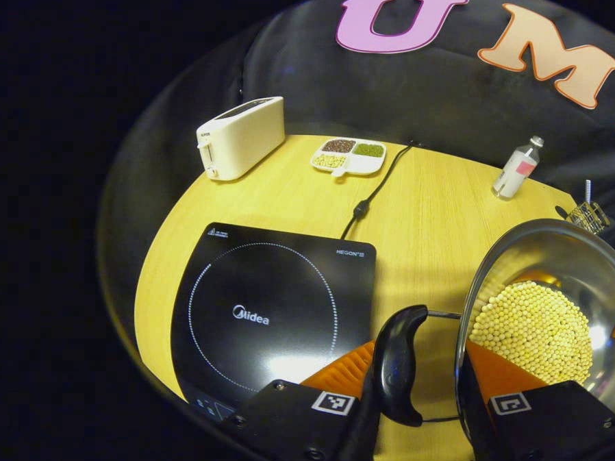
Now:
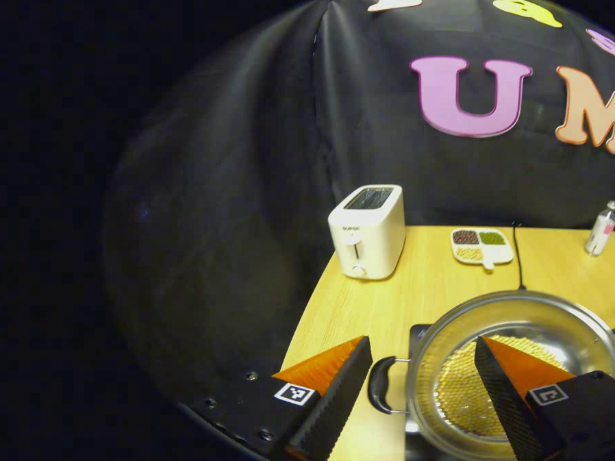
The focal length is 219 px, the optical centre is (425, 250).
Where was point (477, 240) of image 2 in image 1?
[350, 149]
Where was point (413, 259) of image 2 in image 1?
[273, 164]
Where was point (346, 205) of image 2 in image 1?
[225, 114]
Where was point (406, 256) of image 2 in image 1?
[268, 161]
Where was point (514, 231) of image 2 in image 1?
[406, 149]
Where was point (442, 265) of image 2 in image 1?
[294, 171]
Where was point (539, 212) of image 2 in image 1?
[446, 137]
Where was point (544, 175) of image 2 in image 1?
[458, 95]
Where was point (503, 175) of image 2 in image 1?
[406, 89]
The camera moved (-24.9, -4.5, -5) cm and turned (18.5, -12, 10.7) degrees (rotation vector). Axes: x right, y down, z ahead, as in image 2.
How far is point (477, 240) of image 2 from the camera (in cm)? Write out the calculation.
Same point in image 1: (350, 149)
Lens distortion: too large to triangulate
Depth ≈ 57.6 cm
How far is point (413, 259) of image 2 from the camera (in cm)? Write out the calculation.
Same point in image 1: (273, 164)
Lens distortion: too large to triangulate
Depth ≈ 53.1 cm
